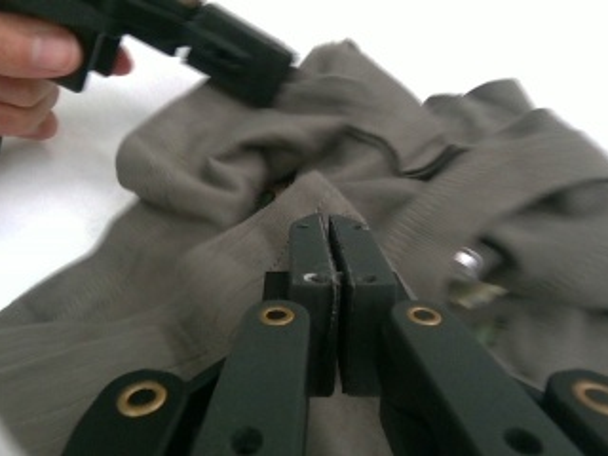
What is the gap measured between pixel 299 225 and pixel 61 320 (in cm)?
11.1

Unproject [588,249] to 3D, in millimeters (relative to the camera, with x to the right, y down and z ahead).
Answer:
(101, 8, 150)

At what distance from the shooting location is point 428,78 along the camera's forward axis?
10.53 inches

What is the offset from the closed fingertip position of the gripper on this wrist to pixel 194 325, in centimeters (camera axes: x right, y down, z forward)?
(-4.3, 2.8, 3.1)

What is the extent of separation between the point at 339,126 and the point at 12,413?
15.7cm

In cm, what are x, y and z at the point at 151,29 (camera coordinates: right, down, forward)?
(-5.8, -7.5, 15.3)

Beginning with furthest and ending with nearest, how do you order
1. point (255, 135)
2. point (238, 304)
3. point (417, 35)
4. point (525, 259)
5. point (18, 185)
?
point (417, 35)
point (18, 185)
point (255, 135)
point (525, 259)
point (238, 304)

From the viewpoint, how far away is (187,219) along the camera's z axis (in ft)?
0.585

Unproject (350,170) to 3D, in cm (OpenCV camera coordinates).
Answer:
(2.0, -2.5, 18.0)

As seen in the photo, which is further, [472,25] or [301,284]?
[472,25]

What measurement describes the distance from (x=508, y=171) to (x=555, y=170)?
0.015m

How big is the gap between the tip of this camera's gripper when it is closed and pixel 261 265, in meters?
0.033

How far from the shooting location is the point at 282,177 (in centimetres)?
19.3

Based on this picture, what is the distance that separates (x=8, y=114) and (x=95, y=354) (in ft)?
0.406

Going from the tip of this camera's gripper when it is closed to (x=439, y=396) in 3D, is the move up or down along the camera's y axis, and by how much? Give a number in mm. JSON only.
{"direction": "down", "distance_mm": 17}

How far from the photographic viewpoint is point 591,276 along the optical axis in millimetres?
147

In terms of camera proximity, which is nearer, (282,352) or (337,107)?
(282,352)

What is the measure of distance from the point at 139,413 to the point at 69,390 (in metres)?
0.086

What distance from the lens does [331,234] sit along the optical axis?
112mm

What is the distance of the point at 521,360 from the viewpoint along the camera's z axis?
143 mm

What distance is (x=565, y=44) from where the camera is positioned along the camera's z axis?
302 millimetres

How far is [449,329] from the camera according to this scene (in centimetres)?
7.0

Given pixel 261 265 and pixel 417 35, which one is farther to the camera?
pixel 417 35

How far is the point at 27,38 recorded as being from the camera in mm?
145

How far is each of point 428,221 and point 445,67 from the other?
0.579 feet

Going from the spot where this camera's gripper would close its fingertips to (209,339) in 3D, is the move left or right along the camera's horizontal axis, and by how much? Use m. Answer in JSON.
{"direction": "left", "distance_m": 0.036}

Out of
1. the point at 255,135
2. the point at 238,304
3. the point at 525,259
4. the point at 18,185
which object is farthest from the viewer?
the point at 18,185
